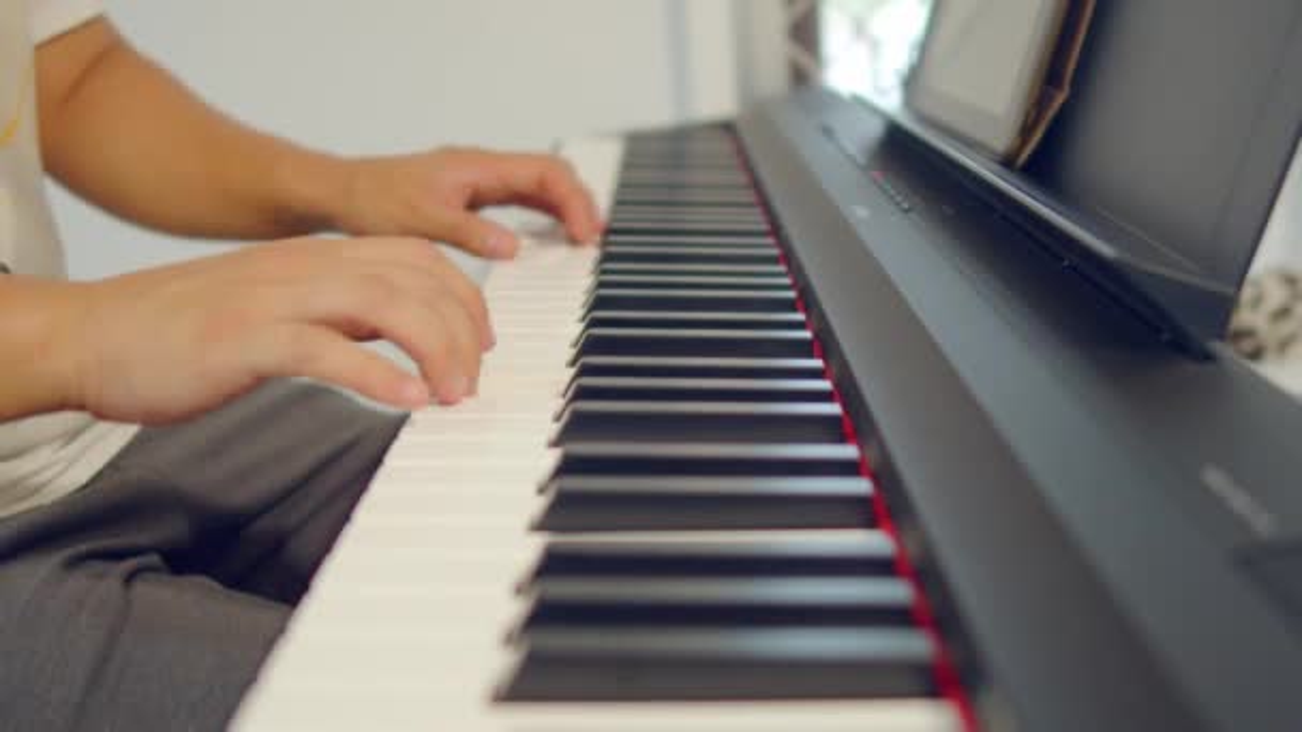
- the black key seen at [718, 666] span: 9 cm
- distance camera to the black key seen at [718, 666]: 32 cm
